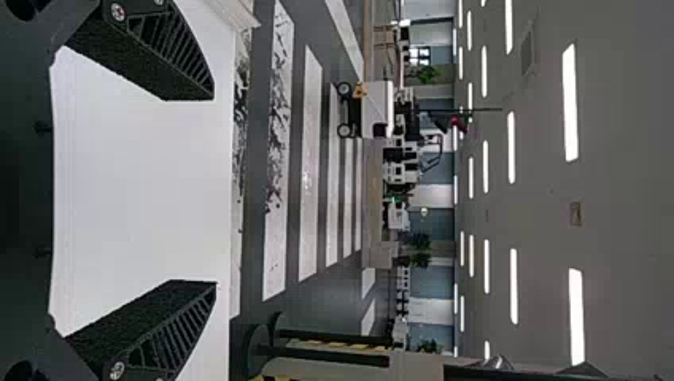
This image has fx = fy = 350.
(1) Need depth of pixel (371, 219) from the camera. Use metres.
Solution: About 7.161 metres.
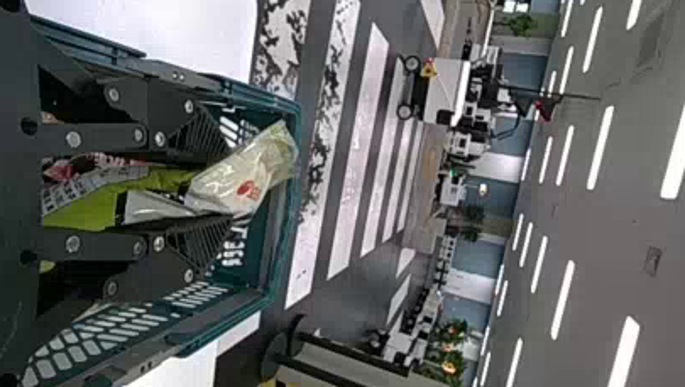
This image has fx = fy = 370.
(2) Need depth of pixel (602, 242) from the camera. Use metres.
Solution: About 4.529 metres.
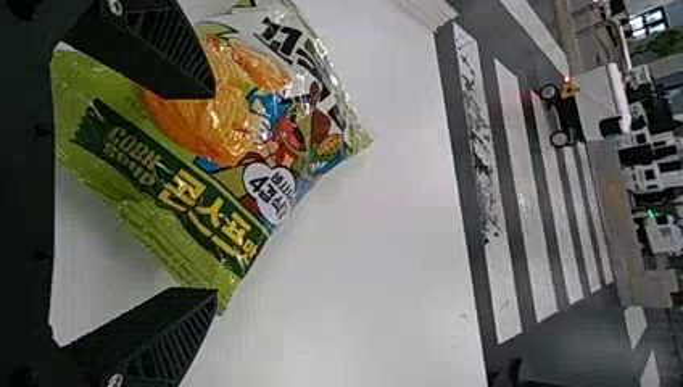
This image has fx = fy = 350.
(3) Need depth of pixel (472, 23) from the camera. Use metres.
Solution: About 2.867 metres.
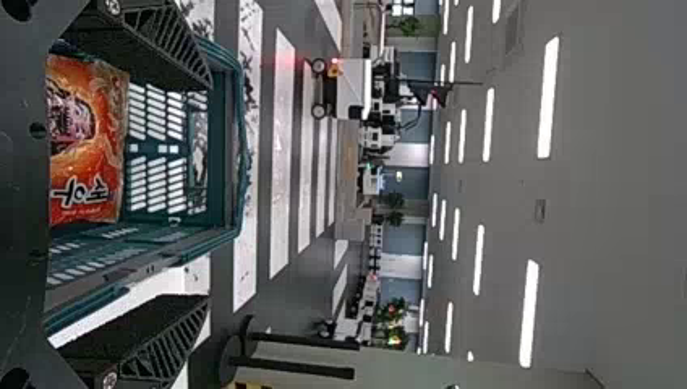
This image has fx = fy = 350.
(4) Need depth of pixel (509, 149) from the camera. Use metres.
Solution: About 5.055 metres.
